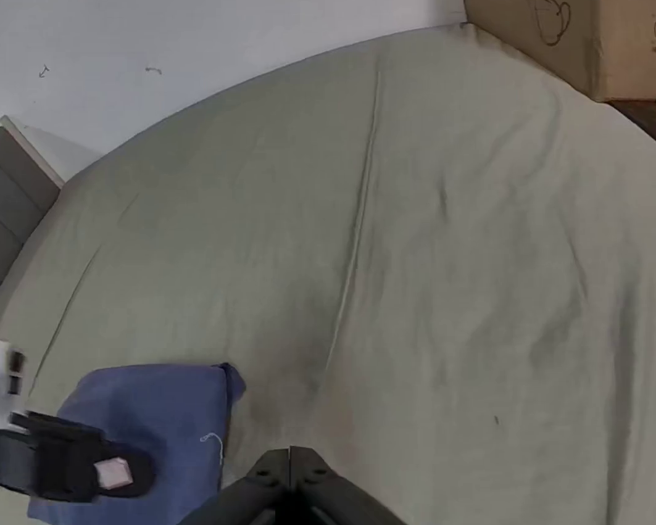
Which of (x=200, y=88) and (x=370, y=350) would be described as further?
(x=200, y=88)

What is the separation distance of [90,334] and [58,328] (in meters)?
0.115

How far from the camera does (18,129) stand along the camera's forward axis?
91.1cm

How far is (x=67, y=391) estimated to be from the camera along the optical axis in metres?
0.353

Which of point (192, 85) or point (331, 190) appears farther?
point (192, 85)

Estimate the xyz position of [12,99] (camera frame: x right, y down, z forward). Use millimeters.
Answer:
(-1094, -651, 826)

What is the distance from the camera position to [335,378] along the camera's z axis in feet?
0.898

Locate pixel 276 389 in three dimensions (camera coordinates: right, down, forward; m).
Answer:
(-0.043, 0.108, 0.282)

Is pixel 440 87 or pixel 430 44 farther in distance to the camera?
pixel 430 44

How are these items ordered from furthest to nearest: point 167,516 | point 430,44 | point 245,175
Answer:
point 430,44
point 245,175
point 167,516

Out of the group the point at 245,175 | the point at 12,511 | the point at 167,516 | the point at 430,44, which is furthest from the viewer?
the point at 430,44

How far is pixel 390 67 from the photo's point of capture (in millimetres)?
686

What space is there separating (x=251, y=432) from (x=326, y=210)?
26.3 centimetres

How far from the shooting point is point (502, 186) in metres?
0.364

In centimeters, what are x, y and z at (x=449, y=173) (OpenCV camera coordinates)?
(14.6, -10.8, 40.1)

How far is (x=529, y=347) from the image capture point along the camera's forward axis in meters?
0.244

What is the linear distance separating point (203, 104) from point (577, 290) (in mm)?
1026

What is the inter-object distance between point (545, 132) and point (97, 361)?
67.4cm

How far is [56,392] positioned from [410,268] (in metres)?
0.481

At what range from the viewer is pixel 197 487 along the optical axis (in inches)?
8.64

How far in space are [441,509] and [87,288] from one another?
0.586 m

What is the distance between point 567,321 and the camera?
0.247m

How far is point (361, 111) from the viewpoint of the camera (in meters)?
0.570
